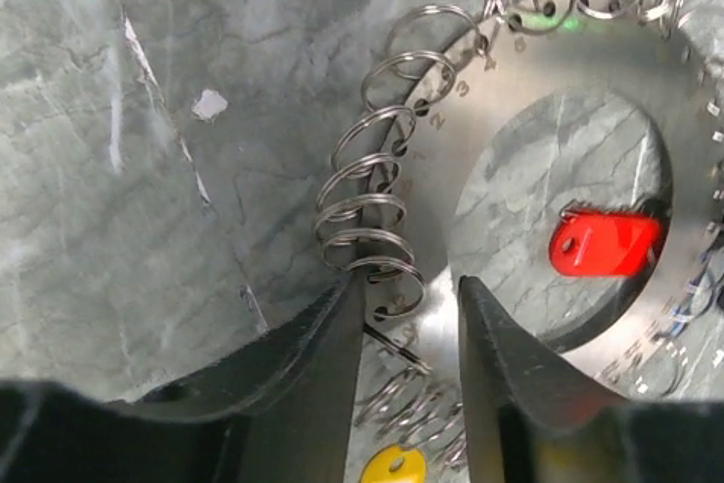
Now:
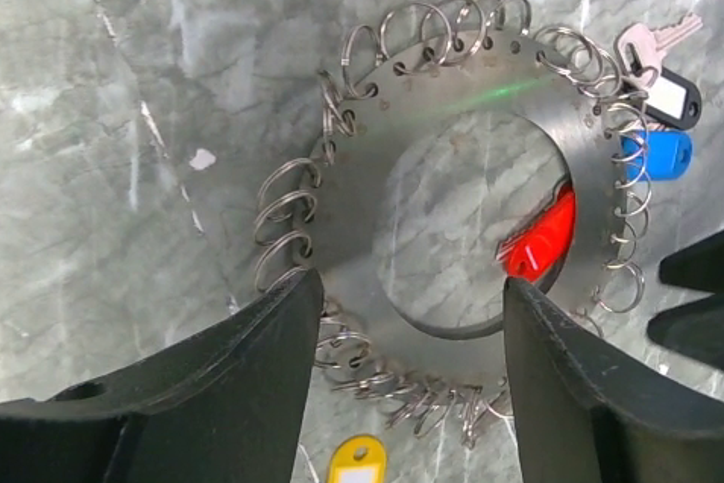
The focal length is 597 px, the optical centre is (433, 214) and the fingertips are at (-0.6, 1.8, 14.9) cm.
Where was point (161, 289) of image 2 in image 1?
[155, 277]
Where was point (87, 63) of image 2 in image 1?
out of view
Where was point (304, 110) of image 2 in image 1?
[345, 40]
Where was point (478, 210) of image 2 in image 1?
[546, 175]
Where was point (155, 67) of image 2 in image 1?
out of view
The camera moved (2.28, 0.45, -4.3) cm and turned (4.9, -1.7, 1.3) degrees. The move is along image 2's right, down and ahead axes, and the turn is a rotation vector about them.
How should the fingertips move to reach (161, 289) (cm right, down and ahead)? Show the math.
Same point in image 1: (155, 277)
Lens distortion: small
Without the rotation = (155, 277) rotated by (-4.9, 1.7, -1.3) degrees = (175, 334)
Parallax in y = 334 - 289 = 45 px
Pixels from centre = 334 - 214 = 120 px
Depth = (focal length × move down - pixels from centre × move ahead) / parallax = (597 × 0.45 - 120 × (-4.3)) / 45 = (268.65 - (-516)) / 45 = 784.65 / 45 = 17.4 cm
Right of the camera = (x - centre x) × depth / focal length = (161 - 433) × 17.4 / 597 = -7.9 cm
Down from the camera = (y - centre y) × depth / focal length = (289 - 214) × 17.4 / 597 = 2.2 cm
From the fingertips = (right, down, depth) - fingertips = (-7.9, 2.2, 17.4) - (-0.6, 1.8, 14.9) = (-7.3, 0.4, 2.5) cm
Between the fingers? no
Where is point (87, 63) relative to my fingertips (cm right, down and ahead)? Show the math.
Same point in image 1: out of view, so can't triangulate
Depth by eye ≈ 15.2 cm
Right of the camera = (x - centre x) × depth / focal length = (87 - 433) × 15.2 / 597 = -8.8 cm
Down from the camera = (y - centre y) × depth / focal length = (63 - 214) × 15.2 / 597 = -3.8 cm
From the fingertips = (right, down, depth) - fingertips = (-8.8, -3.8, 15.2) - (-0.6, 1.8, 14.9) = (-8.2, -5.6, 0.3) cm
Between the fingers? no
